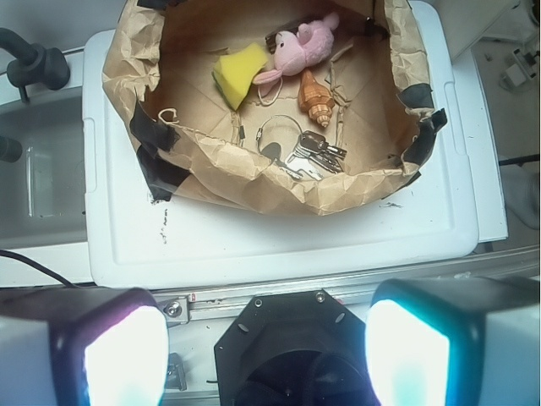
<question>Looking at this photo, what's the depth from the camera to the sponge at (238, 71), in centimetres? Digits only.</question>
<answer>28.7</answer>
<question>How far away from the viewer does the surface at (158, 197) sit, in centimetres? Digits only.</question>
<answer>30.1</answer>
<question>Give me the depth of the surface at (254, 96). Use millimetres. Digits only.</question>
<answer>303</answer>
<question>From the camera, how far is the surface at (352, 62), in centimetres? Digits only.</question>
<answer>29.5</answer>
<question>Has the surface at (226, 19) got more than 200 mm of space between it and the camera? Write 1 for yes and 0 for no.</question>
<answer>1</answer>
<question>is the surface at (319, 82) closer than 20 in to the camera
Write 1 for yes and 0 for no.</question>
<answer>1</answer>
